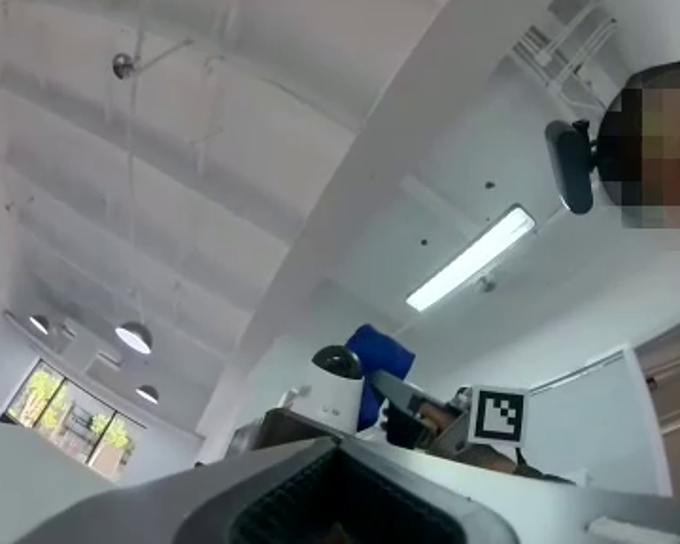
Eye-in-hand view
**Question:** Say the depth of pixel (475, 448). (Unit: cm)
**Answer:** Close to 26 cm.

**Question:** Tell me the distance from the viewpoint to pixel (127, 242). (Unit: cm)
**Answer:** 352 cm, roughly.

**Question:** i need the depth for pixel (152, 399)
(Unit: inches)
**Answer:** It's about 188 in away.

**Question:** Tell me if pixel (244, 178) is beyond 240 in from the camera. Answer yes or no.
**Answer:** no

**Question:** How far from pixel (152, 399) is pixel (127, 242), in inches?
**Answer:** About 132 in.

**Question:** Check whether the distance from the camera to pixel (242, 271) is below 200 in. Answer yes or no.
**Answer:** yes

